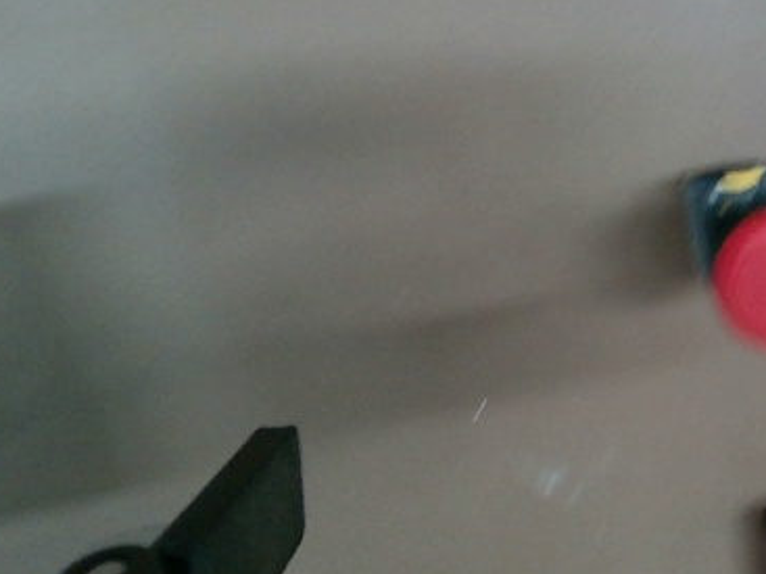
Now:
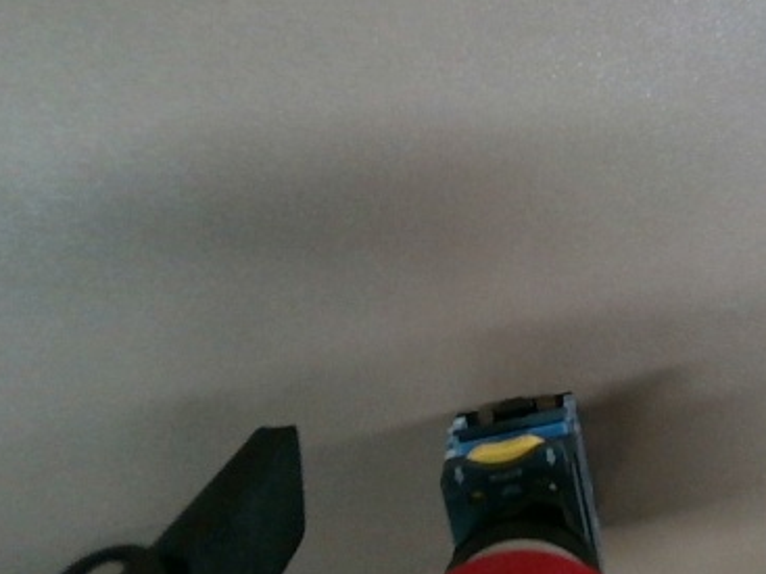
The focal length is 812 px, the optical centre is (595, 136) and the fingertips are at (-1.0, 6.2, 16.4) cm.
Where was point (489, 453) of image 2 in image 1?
[732, 180]
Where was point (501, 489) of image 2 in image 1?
[740, 206]
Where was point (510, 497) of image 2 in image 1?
[746, 208]
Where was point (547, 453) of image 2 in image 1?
out of view
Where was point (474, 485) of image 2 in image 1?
[720, 205]
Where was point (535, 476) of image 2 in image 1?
[760, 197]
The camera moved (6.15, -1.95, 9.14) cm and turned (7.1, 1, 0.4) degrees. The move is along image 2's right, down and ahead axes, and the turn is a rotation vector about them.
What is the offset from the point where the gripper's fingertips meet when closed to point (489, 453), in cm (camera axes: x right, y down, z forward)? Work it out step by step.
In image 1: (732, 180)
Lens distortion: small
With the camera's turn undone = (732, 180) rotated by (-7.1, -1, -0.4) degrees = (720, 281)
Parallax in x = 720 - 489 = 231 px
Pixels from centre = 720 - 595 = 125 px
Depth = (focal length × move right - pixels from centre × move ahead) / parallax = (812 × 6.15 - 125 × 9.14) / 231 = (4993.8 - 1142.5) / 231 = 3851.3 / 231 = 16.7 cm
Right of the camera = (x - centre x) × depth / focal length = (489 - 595) × 16.7 / 812 = -2.2 cm
Down from the camera = (y - centre y) × depth / focal length = (453 - 136) × 16.7 / 812 = 6.5 cm
Offset = (right, down, depth) - fingertips = (-2.2, 6.5, 16.7) - (-1.0, 6.2, 16.4) = (-1.2, 0.3, 0.3) cm
Between the fingers? yes
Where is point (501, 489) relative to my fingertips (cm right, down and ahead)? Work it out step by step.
In image 1: (740, 206)
Lens distortion: small
With the camera's turn undone = (740, 206) rotated by (-7.1, -1, -0.4) degrees = (729, 308)
Parallax in x = 729 - 501 = 228 px
Pixels from centre = 729 - 595 = 134 px
Depth = (focal length × move right - pixels from centre × move ahead) / parallax = (812 × 6.15 - 134 × 9.14) / 228 = (4993.8 - 1224.76) / 228 = 3769.04 / 228 = 16.5 cm
Right of the camera = (x - centre x) × depth / focal length = (501 - 595) × 16.5 / 812 = -1.9 cm
Down from the camera = (y - centre y) × depth / focal length = (489 - 136) × 16.5 / 812 = 7.2 cm
Offset = (right, down, depth) - fingertips = (-1.9, 7.2, 16.5) - (-1.0, 6.2, 16.4) = (-0.9, 1.0, 0.1) cm
Between the fingers? yes
